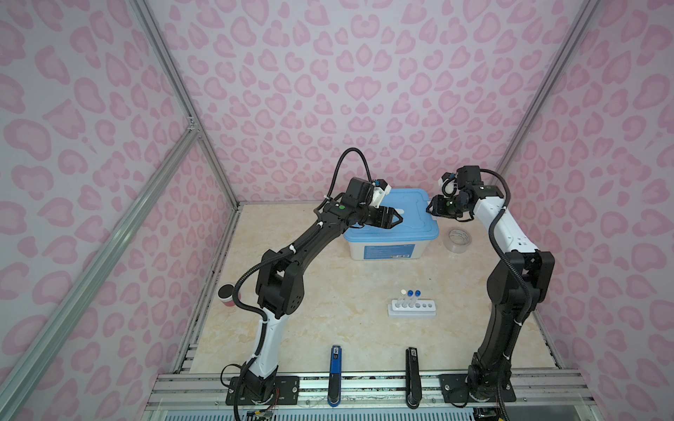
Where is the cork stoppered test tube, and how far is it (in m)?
(403, 292), 0.769 m
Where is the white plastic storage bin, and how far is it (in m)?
(406, 250), 0.956 m
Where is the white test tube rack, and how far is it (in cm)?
(422, 308), 85.8 cm
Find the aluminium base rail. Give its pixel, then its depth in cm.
(538, 394), 74.2 cm
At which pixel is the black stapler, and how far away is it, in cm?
(413, 388), 69.8 cm
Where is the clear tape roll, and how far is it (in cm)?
(457, 241), 108.1 cm
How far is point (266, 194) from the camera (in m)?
1.235
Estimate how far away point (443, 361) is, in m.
0.799
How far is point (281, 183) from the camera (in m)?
1.180
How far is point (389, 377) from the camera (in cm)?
77.6
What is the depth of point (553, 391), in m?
0.747
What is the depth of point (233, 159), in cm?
108.9
